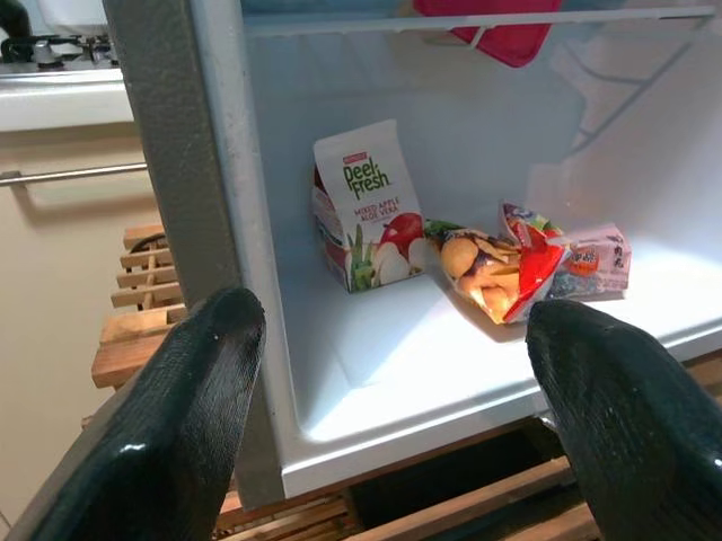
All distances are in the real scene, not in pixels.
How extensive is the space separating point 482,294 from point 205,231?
19.2 cm

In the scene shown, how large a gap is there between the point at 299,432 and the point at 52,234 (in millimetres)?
485

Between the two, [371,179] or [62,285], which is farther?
[62,285]

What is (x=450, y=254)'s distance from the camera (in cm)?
32.4

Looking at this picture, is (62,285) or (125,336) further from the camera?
(62,285)

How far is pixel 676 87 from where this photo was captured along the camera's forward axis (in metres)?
0.36

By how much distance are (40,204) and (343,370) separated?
0.47m

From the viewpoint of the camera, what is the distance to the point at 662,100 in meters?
0.38

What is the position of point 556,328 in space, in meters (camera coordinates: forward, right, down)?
(0.088, 0.037, 0.011)

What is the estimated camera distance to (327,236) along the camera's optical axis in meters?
0.36

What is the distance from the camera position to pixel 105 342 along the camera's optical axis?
368 mm

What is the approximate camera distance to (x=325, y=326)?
1.059 feet

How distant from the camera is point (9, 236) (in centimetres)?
54.0

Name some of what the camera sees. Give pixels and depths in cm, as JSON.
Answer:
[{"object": "juice carton", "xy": [367, 207], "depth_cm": 34.2}]

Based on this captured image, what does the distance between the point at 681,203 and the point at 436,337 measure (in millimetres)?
246

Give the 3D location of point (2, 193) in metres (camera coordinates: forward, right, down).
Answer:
(0.517, -0.411, -0.090)

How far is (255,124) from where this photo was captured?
0.16 m
